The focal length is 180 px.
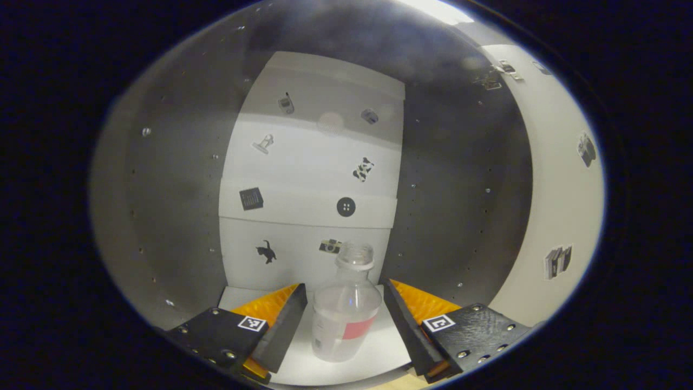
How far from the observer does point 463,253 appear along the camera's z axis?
203 millimetres

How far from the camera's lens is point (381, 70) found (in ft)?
1.105

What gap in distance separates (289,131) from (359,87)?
21.9 cm

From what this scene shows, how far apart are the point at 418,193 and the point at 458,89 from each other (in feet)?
0.855

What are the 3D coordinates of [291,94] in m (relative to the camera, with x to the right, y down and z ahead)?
(-0.111, -0.239, 0.283)

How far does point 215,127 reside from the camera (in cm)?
17.0

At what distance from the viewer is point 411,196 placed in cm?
34.3

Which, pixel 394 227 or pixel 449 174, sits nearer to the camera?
pixel 449 174

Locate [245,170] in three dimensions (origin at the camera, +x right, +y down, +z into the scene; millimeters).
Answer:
(-175, -52, 266)

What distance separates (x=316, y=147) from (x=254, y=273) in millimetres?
312

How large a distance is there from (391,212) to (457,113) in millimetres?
278

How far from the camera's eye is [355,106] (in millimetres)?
342

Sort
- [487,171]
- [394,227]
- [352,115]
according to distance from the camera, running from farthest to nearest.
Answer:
[394,227] → [352,115] → [487,171]

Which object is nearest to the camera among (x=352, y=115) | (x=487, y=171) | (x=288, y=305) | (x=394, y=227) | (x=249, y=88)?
(x=288, y=305)

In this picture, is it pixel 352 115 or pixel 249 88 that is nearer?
pixel 249 88

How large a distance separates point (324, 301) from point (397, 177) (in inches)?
13.12

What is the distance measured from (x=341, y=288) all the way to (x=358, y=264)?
0.032 m

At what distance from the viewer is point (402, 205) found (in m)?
0.365

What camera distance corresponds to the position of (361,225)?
14.02 inches

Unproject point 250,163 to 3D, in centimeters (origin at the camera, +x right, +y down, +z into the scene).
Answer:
(-16.7, -6.7, 26.8)

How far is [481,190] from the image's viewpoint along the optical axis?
0.629 ft

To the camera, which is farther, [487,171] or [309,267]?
[309,267]

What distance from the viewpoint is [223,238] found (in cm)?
25.4
